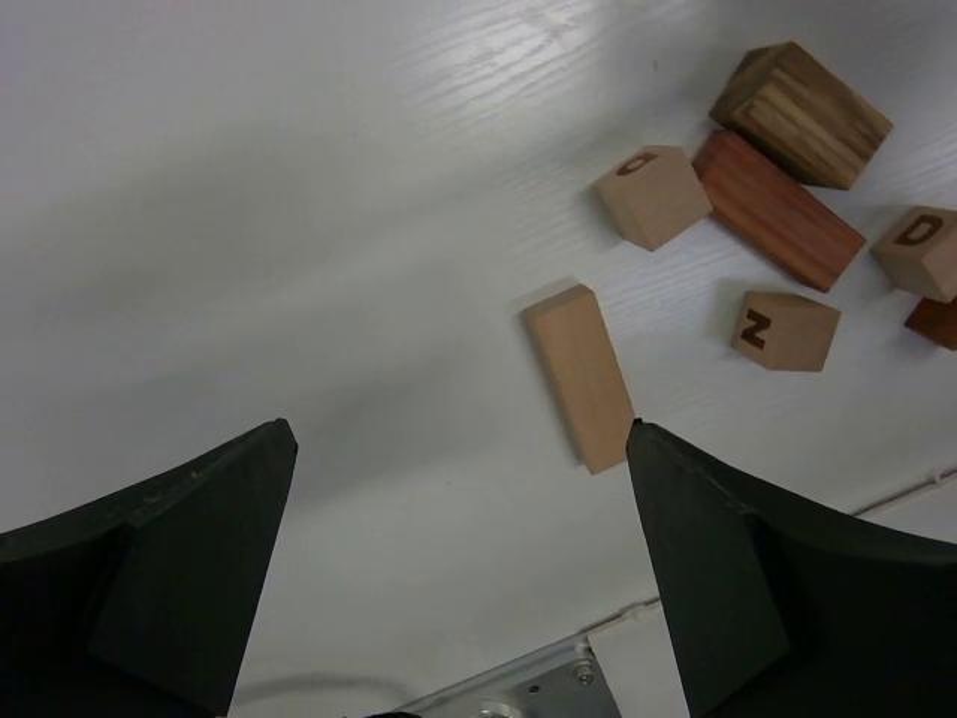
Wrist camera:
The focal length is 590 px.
Which direction, left or right as seen by the camera, moves the smaller cube seen at [652, 195] horizontally farther from the tan block seen at [915, 253]?

left

If the smaller cube seen at [652, 195] and the tan block seen at [915, 253] got mixed up and traded places, where would the smaller cube seen at [652, 195] sit relative to the tan block seen at [915, 253] afterward, left or right?

right

